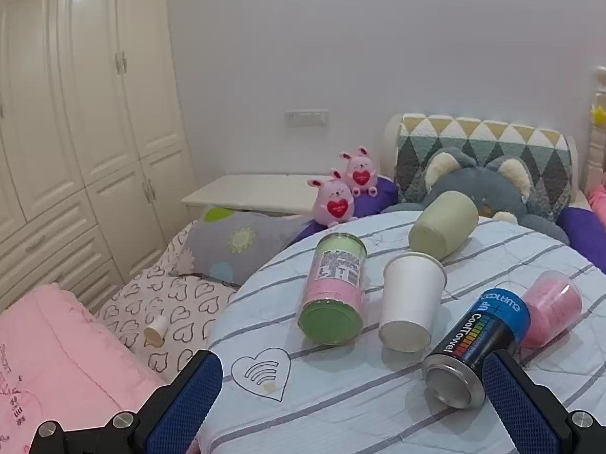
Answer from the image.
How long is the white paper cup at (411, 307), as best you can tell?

approximately 10.6 cm

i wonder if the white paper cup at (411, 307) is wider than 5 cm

yes

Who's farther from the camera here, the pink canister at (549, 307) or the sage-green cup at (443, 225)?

the sage-green cup

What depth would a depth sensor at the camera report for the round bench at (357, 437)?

approximately 23.4 cm

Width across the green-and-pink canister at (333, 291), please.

approximately 6.1 cm

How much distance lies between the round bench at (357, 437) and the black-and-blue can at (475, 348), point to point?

approximately 12.2 cm

